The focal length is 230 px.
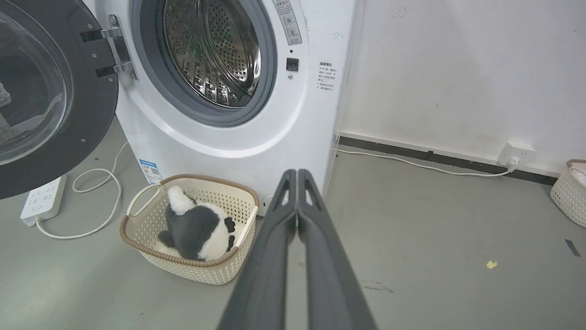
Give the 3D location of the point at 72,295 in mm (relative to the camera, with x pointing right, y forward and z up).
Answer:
(-536, 514, -326)

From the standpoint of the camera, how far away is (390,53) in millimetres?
794

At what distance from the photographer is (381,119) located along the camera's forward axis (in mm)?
942

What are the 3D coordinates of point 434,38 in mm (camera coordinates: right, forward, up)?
(474, 730, 410)

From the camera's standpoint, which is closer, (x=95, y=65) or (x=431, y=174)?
(x=95, y=65)

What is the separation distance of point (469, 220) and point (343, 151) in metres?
0.530

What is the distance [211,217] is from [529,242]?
0.963 metres

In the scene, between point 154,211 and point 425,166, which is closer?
point 154,211

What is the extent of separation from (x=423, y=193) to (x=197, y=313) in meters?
0.820

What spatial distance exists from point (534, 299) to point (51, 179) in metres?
1.199

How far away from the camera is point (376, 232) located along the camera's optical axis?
0.698 metres

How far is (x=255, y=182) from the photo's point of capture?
1.971 feet

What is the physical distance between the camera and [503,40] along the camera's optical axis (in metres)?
0.675

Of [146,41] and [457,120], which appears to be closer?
[146,41]

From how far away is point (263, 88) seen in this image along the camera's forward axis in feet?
1.491

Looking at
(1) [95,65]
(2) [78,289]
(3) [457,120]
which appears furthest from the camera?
(3) [457,120]

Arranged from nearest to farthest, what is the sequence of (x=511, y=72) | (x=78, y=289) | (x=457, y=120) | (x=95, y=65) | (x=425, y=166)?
(x=95, y=65) → (x=78, y=289) → (x=511, y=72) → (x=457, y=120) → (x=425, y=166)

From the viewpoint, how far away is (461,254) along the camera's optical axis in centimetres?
63.8

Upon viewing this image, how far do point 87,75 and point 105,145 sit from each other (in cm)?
71.4

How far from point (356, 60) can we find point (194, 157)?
66.7cm

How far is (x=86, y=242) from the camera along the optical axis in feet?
2.055

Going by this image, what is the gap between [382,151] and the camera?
1017 millimetres

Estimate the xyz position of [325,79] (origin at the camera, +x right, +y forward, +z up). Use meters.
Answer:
(0.058, 0.389, 0.143)
